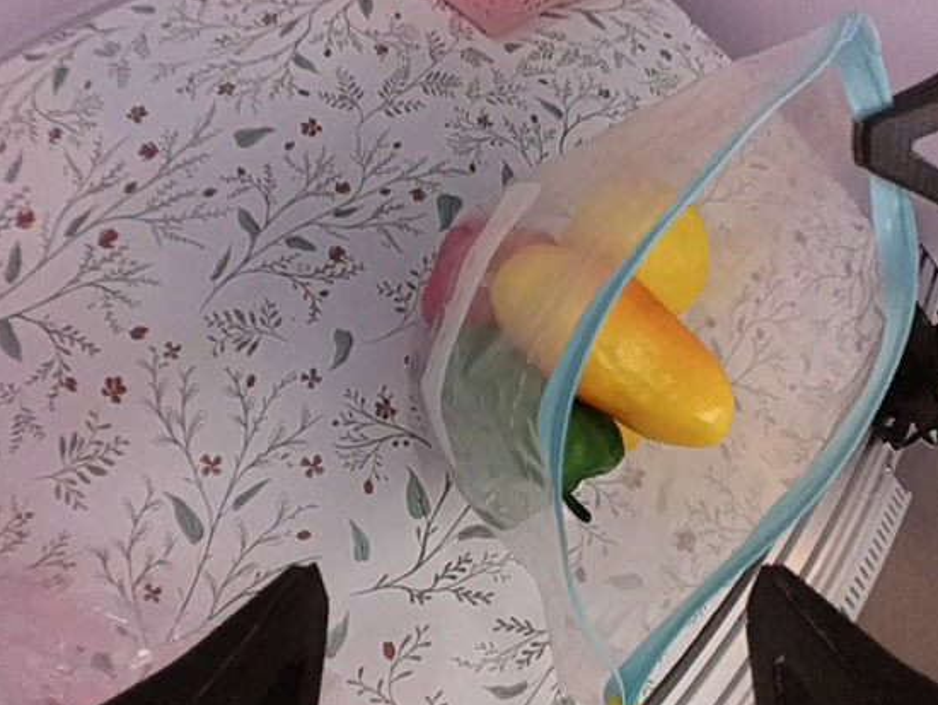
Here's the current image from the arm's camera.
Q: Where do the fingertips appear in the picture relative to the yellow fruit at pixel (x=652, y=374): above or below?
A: below
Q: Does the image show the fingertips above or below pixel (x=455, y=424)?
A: below
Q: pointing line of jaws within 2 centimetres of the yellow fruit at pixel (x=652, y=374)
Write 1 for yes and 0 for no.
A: 0
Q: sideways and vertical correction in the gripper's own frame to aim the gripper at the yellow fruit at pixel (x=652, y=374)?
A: right by 4.4 centimetres and down by 3.0 centimetres
